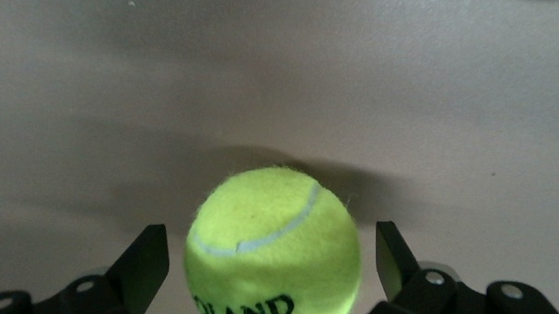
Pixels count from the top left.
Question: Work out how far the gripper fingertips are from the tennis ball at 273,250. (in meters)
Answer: 0.054 m

